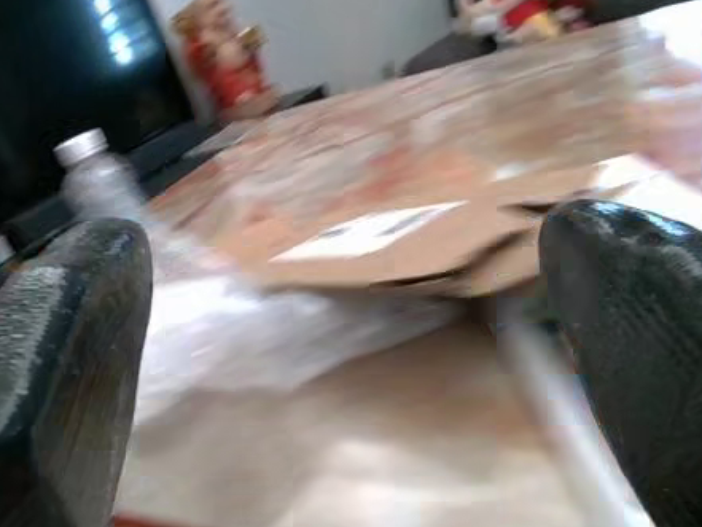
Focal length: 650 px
<question>Between point (155,440) and point (518,519), which is nearer the lens?</question>
<answer>point (518,519)</answer>
<question>distance from point (220,411) to point (155,440)? [centimeters] A rough figure will do. Just the number.</question>
<answer>3</answer>
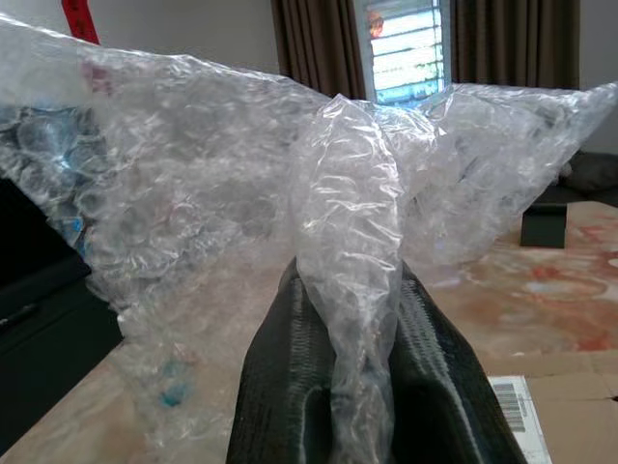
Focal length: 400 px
<question>Between point (547,171) and point (461,343), which is nearer the lens?</question>
<answer>point (461,343)</answer>
<question>distance from point (547,171) to point (169,82)? [centimeters] A rough figure will do. Just the number.</question>
<answer>11</answer>
